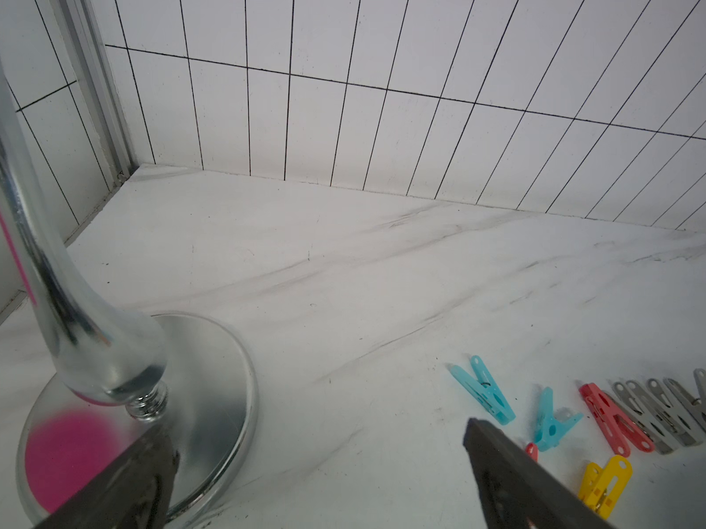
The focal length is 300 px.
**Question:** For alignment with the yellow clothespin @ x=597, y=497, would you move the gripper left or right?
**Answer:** Right

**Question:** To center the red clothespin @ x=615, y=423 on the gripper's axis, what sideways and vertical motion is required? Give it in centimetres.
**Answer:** Right 25.5 centimetres, down 13.7 centimetres

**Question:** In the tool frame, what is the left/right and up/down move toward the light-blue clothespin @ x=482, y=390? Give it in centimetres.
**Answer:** Right 14.5 centimetres, down 11.7 centimetres

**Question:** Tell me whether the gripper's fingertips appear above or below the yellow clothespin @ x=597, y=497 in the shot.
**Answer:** Above

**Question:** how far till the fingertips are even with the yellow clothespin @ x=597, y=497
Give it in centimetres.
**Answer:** 5.4 centimetres

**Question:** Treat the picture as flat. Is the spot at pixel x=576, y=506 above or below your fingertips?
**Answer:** Below

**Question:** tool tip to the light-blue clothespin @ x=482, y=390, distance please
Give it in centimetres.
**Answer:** 22.2 centimetres

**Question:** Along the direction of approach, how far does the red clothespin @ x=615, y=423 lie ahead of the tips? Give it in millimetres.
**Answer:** 104 millimetres

